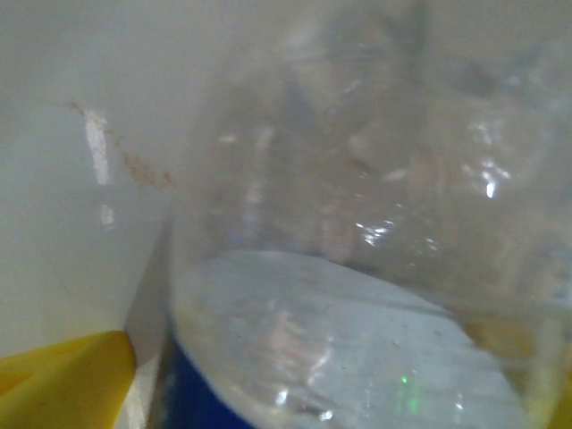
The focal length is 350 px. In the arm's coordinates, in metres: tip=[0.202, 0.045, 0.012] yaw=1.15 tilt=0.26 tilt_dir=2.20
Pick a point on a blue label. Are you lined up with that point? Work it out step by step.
Blue label: at (185, 402)
Where the gripper would land: (292, 344)
Error right in the picture ≈ -0.029 m
Error up in the picture ≈ -0.012 m
Picture right, in the arm's axes = (cos(yaw), sin(yaw)) = (cos(1.15), sin(1.15)) = (0.408, 0.913)
Picture up, in the arm's axes = (-sin(yaw), cos(yaw)) = (-0.913, 0.408)
Move = error right × picture right + error up × picture up = -0.029 × (0.408, 0.913) + (-0.012) × (-0.913, 0.408) = (-0.001, -0.031) m
Goal = tip + move = (0.202, 0.045) + (-0.001, -0.031) = (0.201, 0.014) m
Length of the move = √((-0.001)² + (-0.031)²) = 0.031 m
Lined up (within 0.02 m)? 0.031 ≥ 0.02, so no
